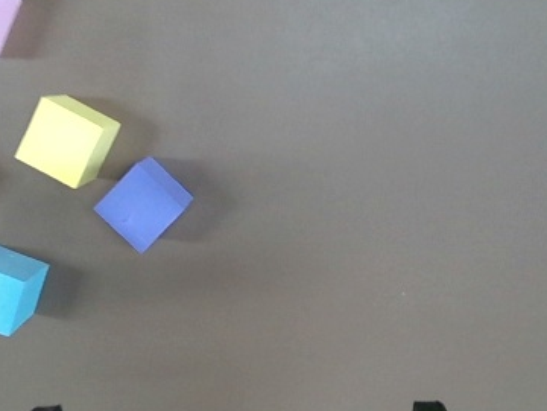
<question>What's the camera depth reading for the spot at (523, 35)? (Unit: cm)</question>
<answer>55.5</answer>
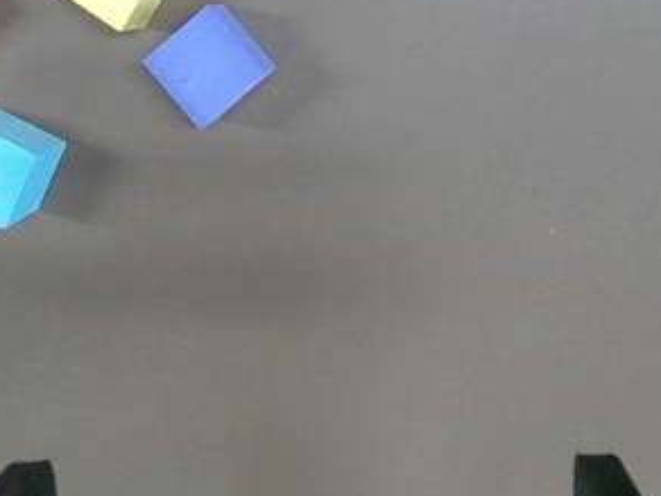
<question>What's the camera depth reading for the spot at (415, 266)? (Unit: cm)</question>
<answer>66.7</answer>
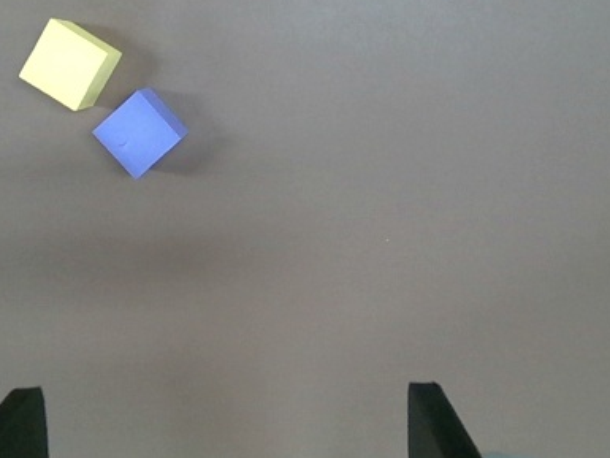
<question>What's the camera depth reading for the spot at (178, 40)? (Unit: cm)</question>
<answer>59.0</answer>
